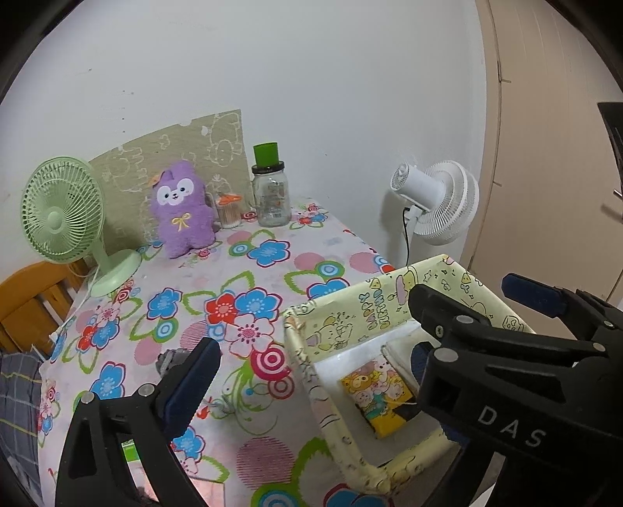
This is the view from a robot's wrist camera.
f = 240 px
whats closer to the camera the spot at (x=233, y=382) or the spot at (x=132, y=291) the spot at (x=233, y=382)
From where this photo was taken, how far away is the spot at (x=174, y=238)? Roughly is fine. 45 cm
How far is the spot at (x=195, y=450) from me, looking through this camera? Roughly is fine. 17 cm
